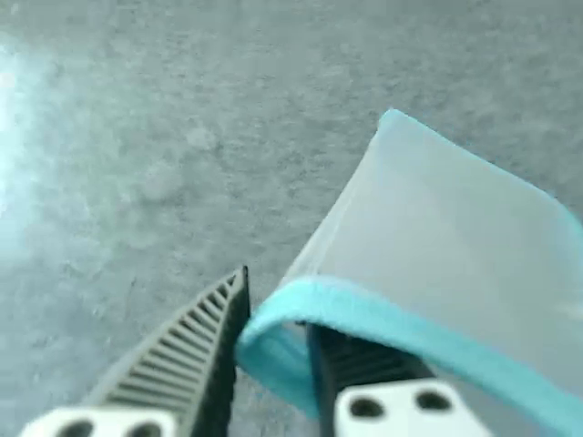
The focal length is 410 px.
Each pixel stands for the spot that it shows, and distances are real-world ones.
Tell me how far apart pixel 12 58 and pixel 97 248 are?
0.613ft

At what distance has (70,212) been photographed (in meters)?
0.25

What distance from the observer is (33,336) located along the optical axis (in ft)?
0.70

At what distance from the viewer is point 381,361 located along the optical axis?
0.09 meters

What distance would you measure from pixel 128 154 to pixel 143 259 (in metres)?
0.08

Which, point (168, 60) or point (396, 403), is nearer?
point (396, 403)

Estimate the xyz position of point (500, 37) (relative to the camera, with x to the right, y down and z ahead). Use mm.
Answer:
(157, -137, 307)

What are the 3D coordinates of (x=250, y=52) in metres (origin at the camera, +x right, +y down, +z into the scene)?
(-0.031, -0.128, 0.312)

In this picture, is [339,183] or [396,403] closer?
[396,403]

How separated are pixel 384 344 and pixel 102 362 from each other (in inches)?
6.56

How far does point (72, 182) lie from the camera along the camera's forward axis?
0.843 feet

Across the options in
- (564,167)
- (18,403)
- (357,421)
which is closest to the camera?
(357,421)

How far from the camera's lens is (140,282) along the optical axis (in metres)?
0.23

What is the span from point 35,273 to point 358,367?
0.21 meters

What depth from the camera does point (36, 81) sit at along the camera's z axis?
0.30m

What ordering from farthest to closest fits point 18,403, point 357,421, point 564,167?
point 564,167 → point 18,403 → point 357,421

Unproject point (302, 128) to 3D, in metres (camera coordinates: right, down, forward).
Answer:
(0.008, -0.063, 0.276)

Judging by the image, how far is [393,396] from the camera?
77mm

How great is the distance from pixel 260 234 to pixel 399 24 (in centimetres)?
20.5

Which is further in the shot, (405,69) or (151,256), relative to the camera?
(405,69)

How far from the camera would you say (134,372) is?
0.09 m

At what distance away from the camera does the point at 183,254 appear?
0.769 feet

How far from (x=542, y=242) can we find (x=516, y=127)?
90mm
